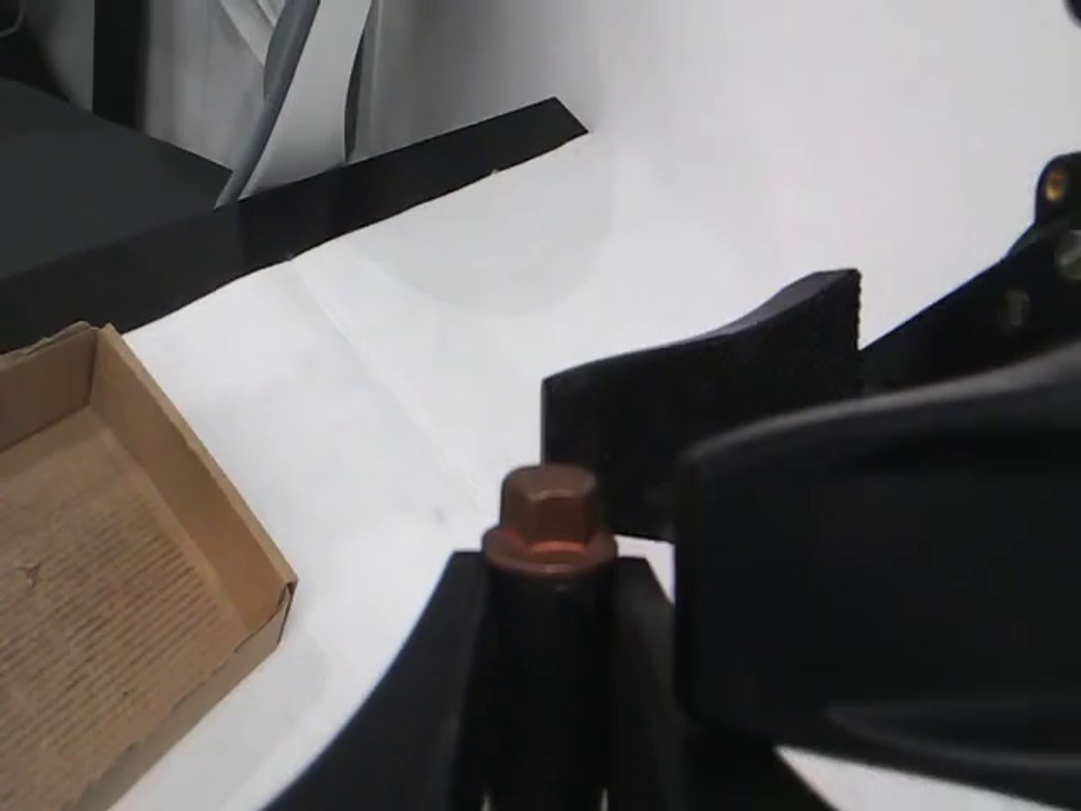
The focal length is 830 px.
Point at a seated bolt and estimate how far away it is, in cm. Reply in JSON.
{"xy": [544, 509], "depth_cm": 10.2}
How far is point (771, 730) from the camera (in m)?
0.07
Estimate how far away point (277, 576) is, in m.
0.33
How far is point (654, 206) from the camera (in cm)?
66.0
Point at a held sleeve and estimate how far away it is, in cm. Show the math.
Pixel: (544, 729)
Opposite edges: (494, 637), (612, 637)
Apparent size = 612 - 494 = 118 px
Real size ≈ 1.4 cm
Depth = focal length × real size / apparent size = 830 × 1.4 / 118 = 9.8 cm
